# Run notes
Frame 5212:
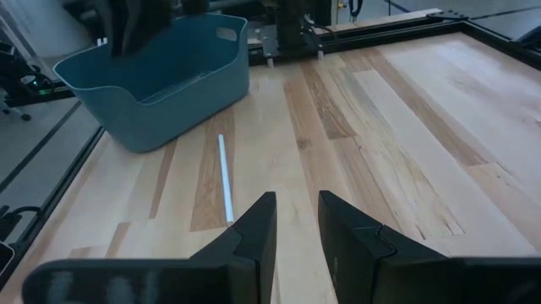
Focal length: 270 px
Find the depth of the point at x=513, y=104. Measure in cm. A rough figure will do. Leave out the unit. 38
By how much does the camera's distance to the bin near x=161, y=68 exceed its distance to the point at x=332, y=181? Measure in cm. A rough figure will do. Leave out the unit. 21
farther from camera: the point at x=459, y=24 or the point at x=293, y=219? point at x=459, y=24
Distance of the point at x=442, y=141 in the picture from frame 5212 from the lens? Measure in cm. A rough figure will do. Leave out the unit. 35
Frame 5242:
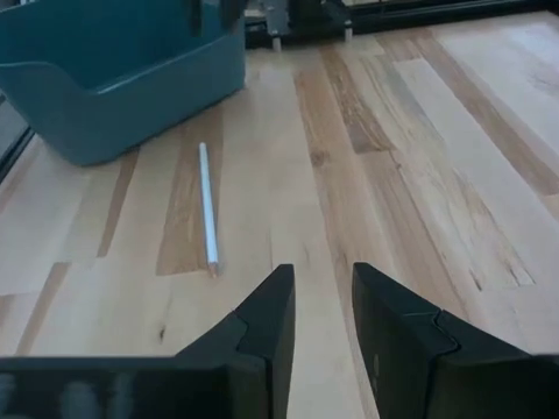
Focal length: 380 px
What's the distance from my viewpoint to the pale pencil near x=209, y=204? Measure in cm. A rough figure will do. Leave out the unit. 34
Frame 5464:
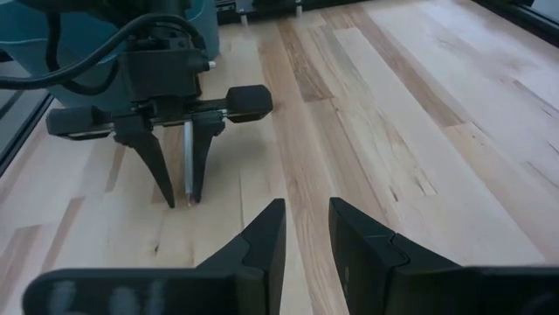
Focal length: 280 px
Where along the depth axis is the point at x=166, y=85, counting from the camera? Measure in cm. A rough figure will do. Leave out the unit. 22
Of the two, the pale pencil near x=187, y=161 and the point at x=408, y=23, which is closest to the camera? pale pencil near x=187, y=161
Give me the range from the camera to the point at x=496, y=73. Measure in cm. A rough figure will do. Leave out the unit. 37
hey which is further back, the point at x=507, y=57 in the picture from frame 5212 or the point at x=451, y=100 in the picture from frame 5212 point at x=507, y=57 in the picture from frame 5212
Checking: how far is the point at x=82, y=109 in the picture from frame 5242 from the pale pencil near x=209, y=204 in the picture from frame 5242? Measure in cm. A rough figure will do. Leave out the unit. 14
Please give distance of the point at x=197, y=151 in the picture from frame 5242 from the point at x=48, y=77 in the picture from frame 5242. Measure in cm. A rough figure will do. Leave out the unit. 14
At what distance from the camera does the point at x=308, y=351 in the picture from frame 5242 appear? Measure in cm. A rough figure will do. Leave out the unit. 23
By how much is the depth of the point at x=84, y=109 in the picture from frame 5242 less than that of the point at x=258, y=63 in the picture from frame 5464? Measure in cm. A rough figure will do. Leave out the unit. 9
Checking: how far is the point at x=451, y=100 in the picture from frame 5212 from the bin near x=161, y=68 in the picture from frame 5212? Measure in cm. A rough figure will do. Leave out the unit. 50
